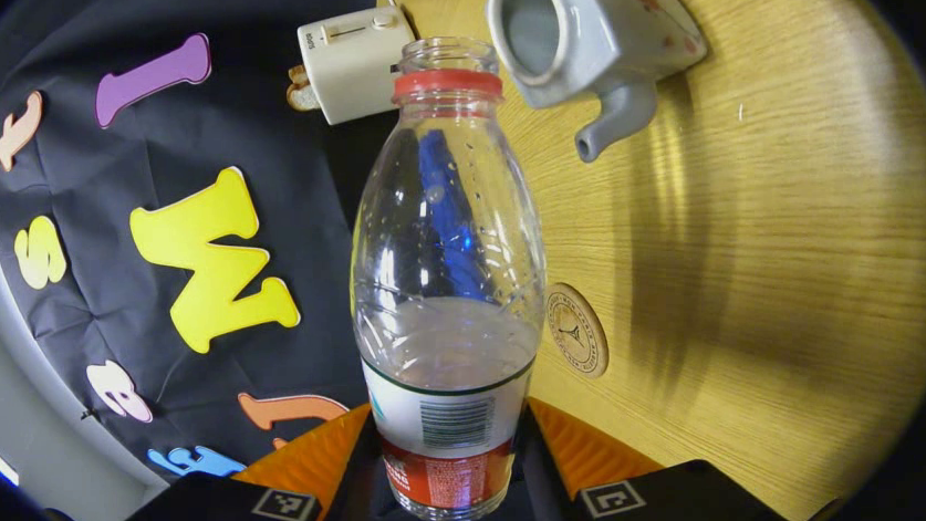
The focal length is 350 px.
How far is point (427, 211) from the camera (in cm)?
8.8
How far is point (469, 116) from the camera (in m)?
0.092
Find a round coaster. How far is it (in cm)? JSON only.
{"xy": [573, 324], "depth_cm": 33.3}
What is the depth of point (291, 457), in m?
0.088
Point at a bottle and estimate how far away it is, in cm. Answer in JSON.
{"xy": [446, 249], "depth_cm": 8.8}
